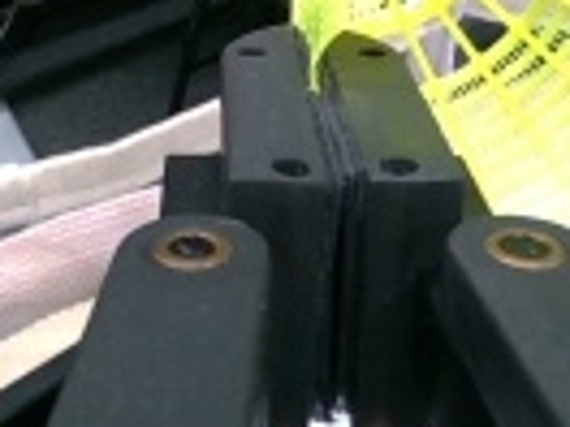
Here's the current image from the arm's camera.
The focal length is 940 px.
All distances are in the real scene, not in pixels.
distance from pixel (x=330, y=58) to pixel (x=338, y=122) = 19 millimeters
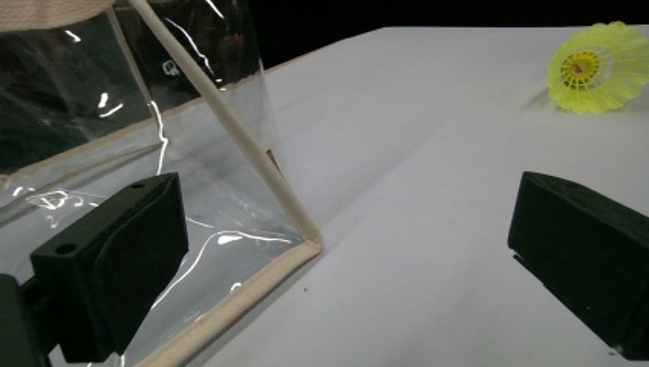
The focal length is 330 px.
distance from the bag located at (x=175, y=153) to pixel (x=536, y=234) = 310 millimeters
